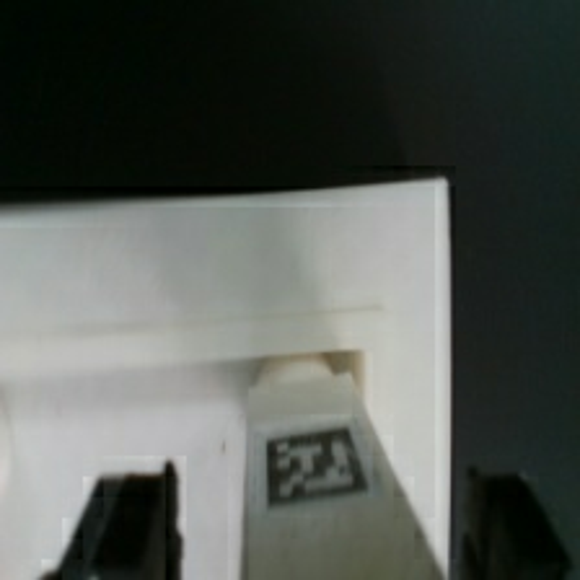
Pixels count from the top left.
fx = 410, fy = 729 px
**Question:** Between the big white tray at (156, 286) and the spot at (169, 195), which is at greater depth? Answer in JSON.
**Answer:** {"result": "spot at (169, 195)"}

